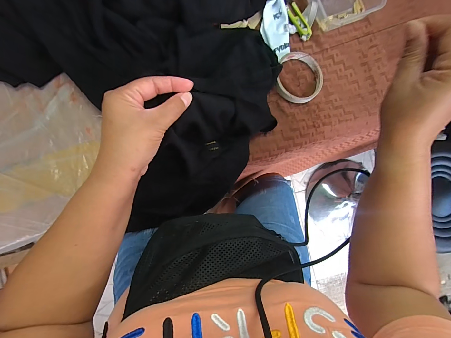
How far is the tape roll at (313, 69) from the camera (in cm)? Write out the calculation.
Edge pixels: (300, 51), (300, 104)
True span ≈ 8.9 cm
Span in pixels = 104 - 51 = 53 px
Focal length ≈ 230 px
Distance from the camera = focal length * true span / span in pixels = 230 * 8.9 / 53 = 38.6 cm
